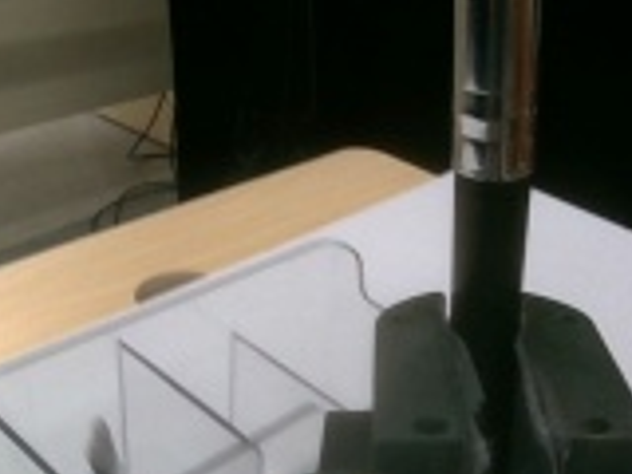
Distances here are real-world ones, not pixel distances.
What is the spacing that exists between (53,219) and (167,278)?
1.436 metres

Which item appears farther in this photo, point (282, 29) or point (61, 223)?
point (61, 223)

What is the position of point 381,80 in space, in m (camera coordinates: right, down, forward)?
(0.107, -0.245, 1.383)

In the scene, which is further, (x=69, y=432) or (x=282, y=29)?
(x=282, y=29)

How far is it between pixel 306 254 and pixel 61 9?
1438mm

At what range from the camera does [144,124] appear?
2189 millimetres

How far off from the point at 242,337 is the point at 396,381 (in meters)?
0.191

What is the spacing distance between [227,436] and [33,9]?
1478 millimetres

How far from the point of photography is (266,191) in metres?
0.595

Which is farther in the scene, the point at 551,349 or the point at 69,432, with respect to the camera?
the point at 69,432

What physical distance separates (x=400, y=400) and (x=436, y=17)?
121.6cm

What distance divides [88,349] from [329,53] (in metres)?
1.270

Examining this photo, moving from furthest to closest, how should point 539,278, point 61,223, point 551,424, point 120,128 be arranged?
point 120,128 → point 61,223 → point 539,278 → point 551,424

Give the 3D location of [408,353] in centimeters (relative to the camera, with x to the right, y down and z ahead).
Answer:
(1.0, 1.2, 8.8)

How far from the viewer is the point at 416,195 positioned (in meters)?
0.561

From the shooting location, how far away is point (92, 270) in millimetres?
489

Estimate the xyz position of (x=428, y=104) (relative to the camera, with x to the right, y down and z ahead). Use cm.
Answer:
(17.3, -19.9, 131.2)

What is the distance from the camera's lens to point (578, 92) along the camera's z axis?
106.7cm

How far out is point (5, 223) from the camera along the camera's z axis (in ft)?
5.922

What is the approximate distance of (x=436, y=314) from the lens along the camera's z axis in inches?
3.79

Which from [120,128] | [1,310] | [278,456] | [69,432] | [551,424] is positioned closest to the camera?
[551,424]

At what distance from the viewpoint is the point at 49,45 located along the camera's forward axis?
1.598m

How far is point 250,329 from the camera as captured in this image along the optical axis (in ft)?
0.896
